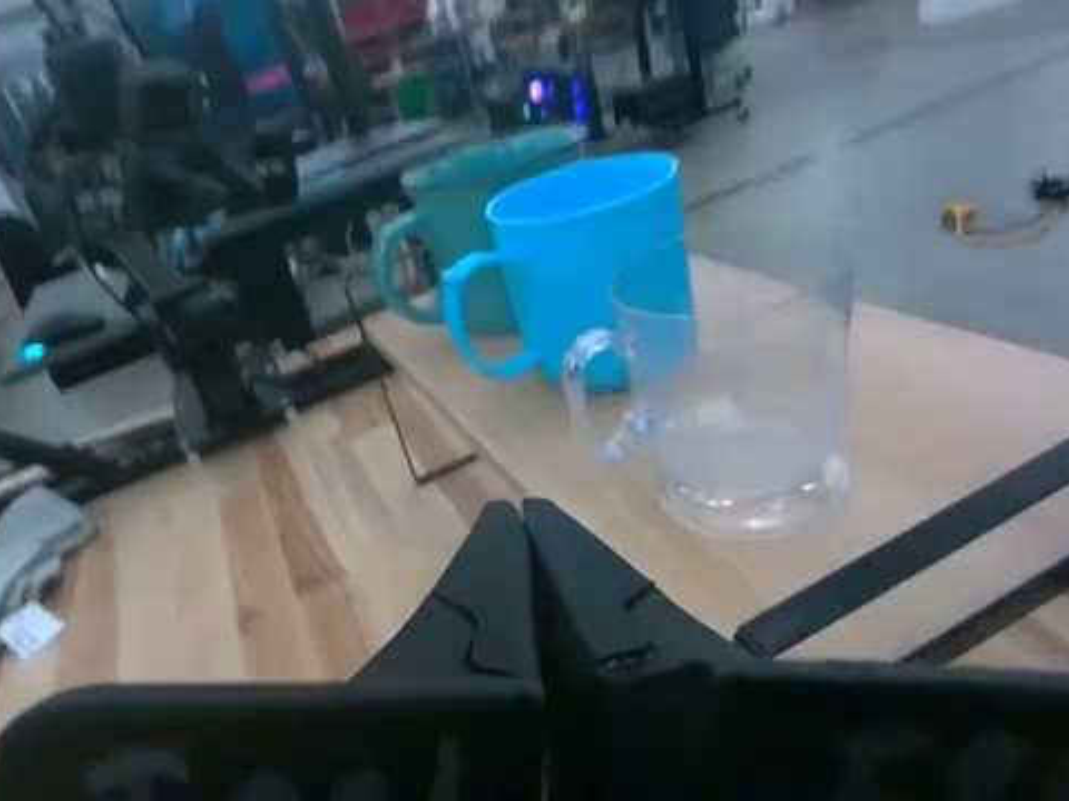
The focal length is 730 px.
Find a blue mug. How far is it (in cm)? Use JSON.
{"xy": [580, 219], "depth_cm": 29.1}
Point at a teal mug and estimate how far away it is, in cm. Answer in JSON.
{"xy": [450, 188], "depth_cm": 39.2}
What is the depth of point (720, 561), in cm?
23.3
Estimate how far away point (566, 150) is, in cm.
41.3
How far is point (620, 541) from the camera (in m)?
0.253
